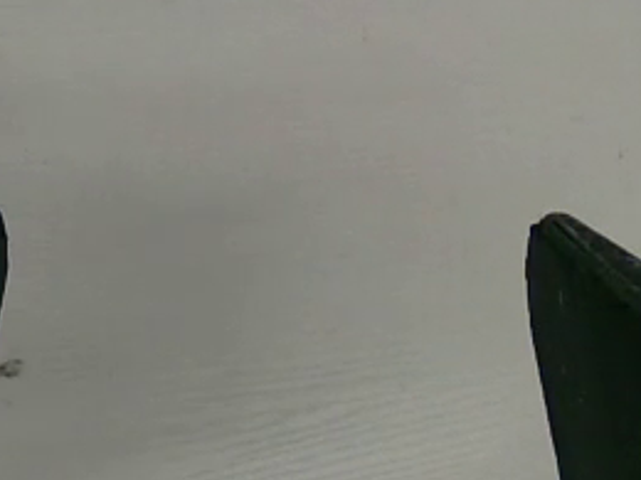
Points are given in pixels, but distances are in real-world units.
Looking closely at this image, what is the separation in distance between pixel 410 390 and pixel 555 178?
0.10 meters

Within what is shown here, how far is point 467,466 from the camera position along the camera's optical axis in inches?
15.54

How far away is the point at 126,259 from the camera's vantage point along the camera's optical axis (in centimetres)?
31.2

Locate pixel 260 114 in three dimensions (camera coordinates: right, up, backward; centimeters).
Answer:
(-2.0, 4.1, -31.0)

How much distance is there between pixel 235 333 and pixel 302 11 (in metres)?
0.11

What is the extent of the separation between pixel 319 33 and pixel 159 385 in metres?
0.13

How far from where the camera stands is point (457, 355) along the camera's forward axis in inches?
14.71

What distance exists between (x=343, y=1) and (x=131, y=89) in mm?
74

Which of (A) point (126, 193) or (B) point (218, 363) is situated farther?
(B) point (218, 363)

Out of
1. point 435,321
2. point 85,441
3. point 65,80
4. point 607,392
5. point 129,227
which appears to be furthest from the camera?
point 435,321

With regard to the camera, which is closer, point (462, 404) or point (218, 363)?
point (218, 363)

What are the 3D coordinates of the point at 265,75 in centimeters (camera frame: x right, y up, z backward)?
(-1.8, 5.3, -30.6)

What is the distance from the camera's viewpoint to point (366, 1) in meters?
0.31

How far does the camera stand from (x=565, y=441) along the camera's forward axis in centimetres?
13.2

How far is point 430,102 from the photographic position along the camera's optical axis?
1.087ft

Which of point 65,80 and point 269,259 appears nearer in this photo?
point 65,80

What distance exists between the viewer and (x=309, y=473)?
0.37m

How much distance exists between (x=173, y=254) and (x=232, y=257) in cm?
2.0

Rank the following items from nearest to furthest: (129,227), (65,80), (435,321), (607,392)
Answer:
(607,392) < (65,80) < (129,227) < (435,321)

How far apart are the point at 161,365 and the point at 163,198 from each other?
0.06 m

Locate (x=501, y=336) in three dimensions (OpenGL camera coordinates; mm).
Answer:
(69, -36, -378)

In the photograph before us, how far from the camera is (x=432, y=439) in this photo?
0.38 m

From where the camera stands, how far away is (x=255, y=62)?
0.30m
